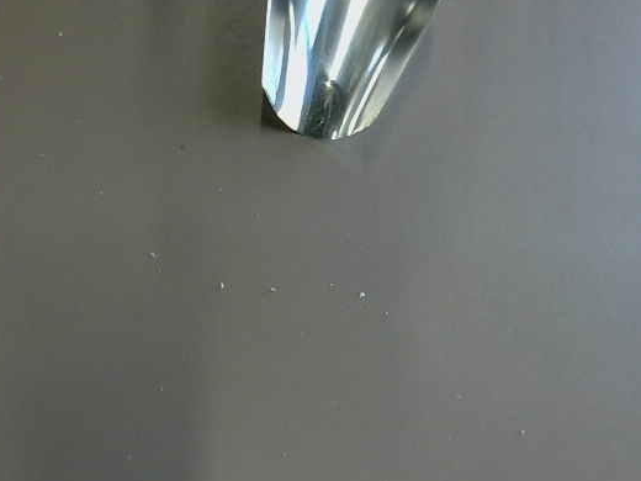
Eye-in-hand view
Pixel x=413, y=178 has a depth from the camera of 34.4 centimetres.
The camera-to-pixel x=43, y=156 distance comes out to 32.1 centimetres.
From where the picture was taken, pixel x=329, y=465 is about 32.4 centimetres away.
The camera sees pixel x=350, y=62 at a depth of 32.4 centimetres.
